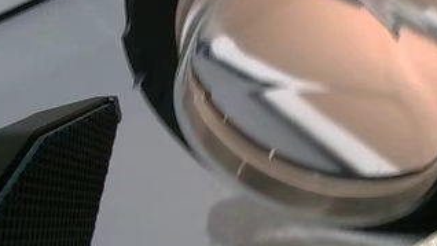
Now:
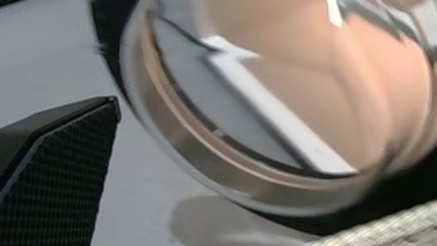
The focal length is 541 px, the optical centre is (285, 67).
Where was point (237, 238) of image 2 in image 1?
[275, 236]
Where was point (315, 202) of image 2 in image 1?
[373, 211]
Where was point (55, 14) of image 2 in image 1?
[53, 26]
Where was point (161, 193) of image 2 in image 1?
[193, 199]
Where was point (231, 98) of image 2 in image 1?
[282, 120]
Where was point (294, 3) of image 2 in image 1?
[343, 29]
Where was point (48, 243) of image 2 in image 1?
on the gripper
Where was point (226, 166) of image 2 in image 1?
[281, 185]
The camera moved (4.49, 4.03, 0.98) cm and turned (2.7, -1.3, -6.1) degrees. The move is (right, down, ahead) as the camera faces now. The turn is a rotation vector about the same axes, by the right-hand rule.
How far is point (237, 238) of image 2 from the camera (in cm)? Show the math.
Match in image 1: (275, 236)
Lens distortion: small
With the camera's turn undone = (275, 236) rotated by (-2.7, 1.3, 6.1) degrees = (268, 263)
Disparity in x = 268 - 237 = 31 px
Pixels from centre = 268 - 285 = -17 px
Depth = (focal length * move right - pixels from centre * move ahead) / disparity = (541 * 4.49 - (-17) * 0.98) / 31 = (2429.09 - (-16.66)) / 31 = 2445.75 / 31 = 78.9 cm
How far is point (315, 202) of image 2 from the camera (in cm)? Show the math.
Match in image 1: (373, 211)
Lens distortion: small
With the camera's turn undone = (373, 211) rotated by (-2.7, 1.3, 6.1) degrees = (369, 249)
Disparity in x = 369 - 315 = 54 px
Pixels from centre = 369 - 285 = 84 px
Depth = (focal length * move right - pixels from centre * move ahead) / disparity = (541 * 4.49 - 84 * 0.98) / 54 = (2429.09 - 82.32) / 54 = 2346.77 / 54 = 43.5 cm
